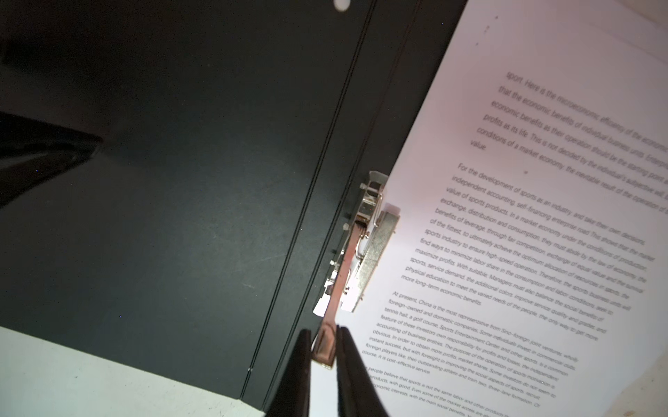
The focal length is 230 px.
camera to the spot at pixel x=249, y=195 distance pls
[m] 0.141 m, roughly.
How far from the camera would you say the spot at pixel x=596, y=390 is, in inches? It's about 7.1 in away.
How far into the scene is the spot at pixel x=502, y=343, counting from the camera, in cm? 16.7 cm or so.
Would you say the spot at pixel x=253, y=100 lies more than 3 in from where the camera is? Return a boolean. True
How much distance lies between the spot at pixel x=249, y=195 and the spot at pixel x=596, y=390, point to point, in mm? About 293 mm.
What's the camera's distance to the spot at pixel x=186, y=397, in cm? About 19.8 cm from the camera.
